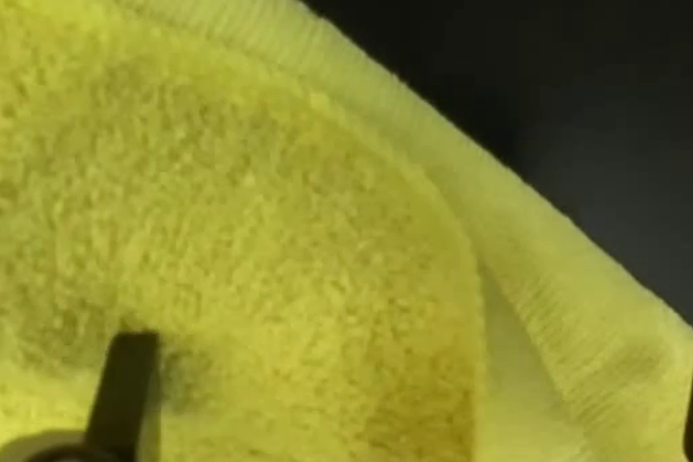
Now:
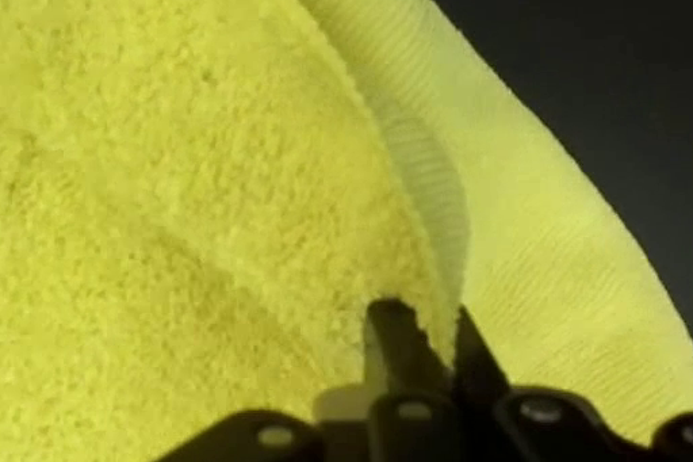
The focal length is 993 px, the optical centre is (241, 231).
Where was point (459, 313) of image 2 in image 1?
moved
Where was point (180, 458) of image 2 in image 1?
on the gripper
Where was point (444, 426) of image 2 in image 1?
on the gripper
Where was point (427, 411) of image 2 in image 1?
on the gripper
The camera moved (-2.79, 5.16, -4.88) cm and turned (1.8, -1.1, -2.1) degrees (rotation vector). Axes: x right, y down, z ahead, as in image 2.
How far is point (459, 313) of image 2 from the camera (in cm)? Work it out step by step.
Same point in image 1: it moved, so can't triangulate
Depth by eye ≈ 16.3 cm
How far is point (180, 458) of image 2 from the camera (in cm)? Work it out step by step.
Same point in image 1: it moves with the camera, so can't triangulate
Depth by eye ≈ 11.6 cm
